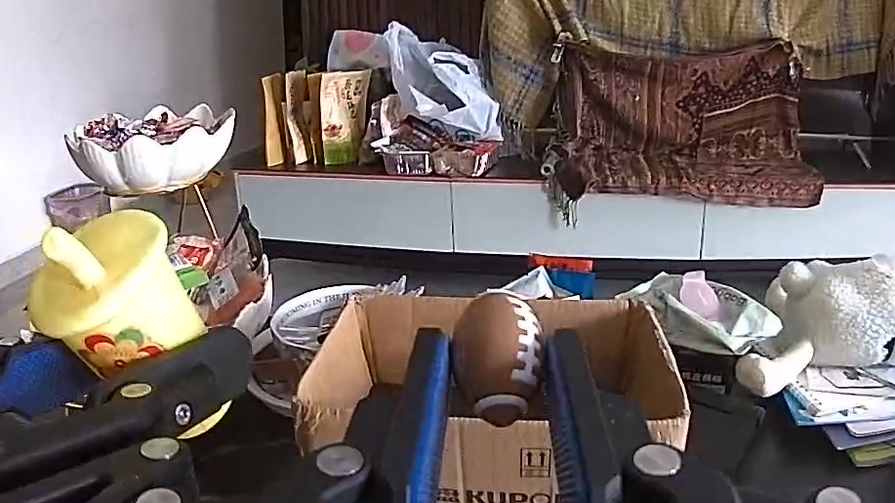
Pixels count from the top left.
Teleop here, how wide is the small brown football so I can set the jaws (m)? 0.018
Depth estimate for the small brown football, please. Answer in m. 0.114
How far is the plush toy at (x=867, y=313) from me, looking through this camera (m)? 0.490
